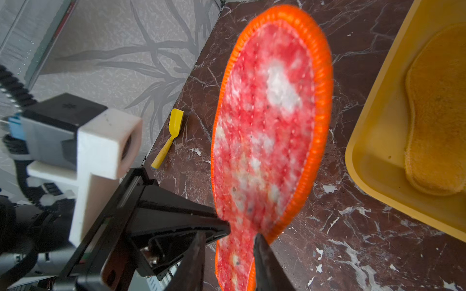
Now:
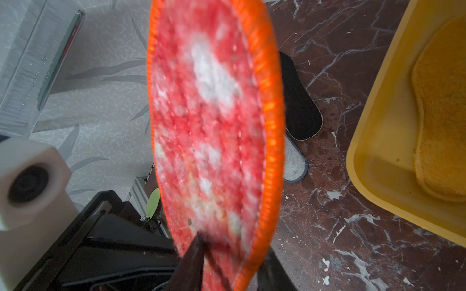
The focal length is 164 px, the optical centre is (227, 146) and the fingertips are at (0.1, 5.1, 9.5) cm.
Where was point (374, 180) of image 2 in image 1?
[368, 175]
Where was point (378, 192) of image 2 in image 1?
[372, 185]
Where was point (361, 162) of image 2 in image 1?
[358, 157]
